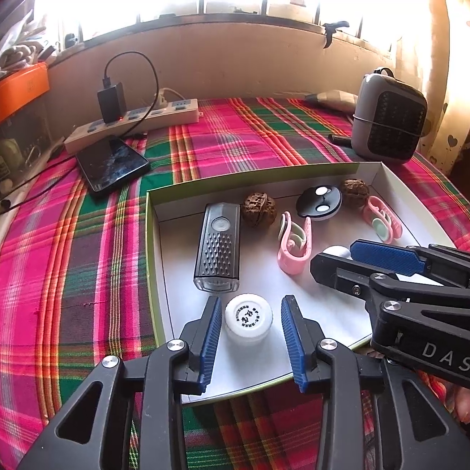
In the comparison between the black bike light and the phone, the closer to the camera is the black bike light.
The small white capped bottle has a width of 2.6 centimeters.
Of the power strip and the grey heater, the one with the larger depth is the power strip.
